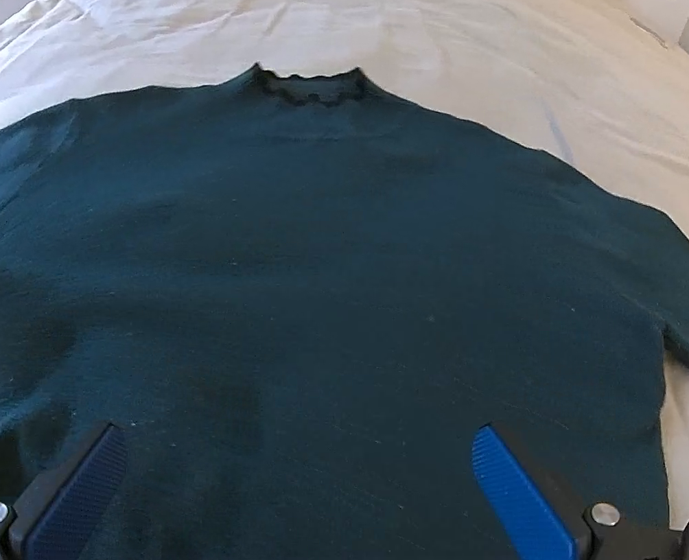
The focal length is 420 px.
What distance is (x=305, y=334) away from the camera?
0.21 meters

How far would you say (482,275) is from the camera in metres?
0.24

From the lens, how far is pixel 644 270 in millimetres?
258

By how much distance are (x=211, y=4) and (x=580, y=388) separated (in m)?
0.71

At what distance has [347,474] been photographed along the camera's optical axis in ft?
0.57

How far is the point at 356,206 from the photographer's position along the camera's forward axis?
262 millimetres

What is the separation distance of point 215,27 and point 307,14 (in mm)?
137

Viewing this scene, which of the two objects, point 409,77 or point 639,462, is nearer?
point 639,462

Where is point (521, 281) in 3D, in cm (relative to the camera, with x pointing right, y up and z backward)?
(10.7, 0.0, -24.2)

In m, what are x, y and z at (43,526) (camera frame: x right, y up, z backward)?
(-0.055, -0.046, -0.054)

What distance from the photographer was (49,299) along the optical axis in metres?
0.20

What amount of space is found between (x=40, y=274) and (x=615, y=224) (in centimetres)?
40.7

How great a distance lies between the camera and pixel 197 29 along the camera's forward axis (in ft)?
1.62

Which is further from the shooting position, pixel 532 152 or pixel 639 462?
pixel 532 152

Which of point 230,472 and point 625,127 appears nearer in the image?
point 230,472

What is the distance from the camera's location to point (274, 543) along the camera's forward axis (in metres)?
0.15

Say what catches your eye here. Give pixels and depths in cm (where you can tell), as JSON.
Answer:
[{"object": "dark green sweater", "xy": [284, 265], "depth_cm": 23.2}, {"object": "wide bed", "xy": [434, 10]}]

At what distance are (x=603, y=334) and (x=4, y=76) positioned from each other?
752 millimetres
